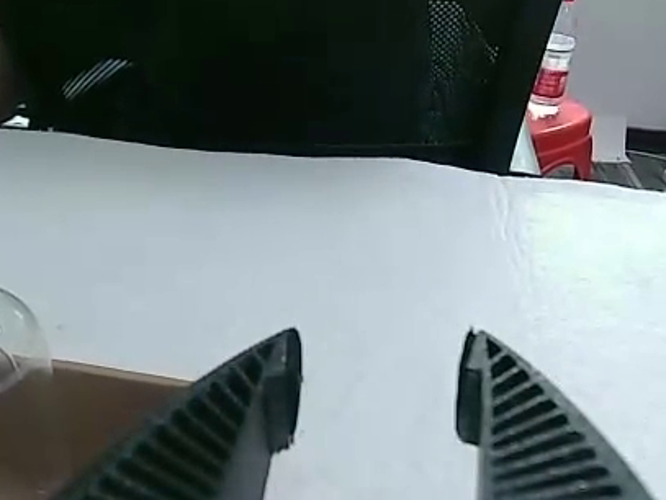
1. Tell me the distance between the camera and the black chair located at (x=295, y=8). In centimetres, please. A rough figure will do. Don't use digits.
Fifty-five centimetres.
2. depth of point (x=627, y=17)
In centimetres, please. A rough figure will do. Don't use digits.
One hundred ninety-nine centimetres.
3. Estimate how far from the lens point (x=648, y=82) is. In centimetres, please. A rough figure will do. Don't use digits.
Two hundred eight centimetres.
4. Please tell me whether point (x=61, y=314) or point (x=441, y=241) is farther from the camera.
Point (x=441, y=241).
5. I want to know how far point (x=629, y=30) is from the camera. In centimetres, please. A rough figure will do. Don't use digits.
Two hundred one centimetres.
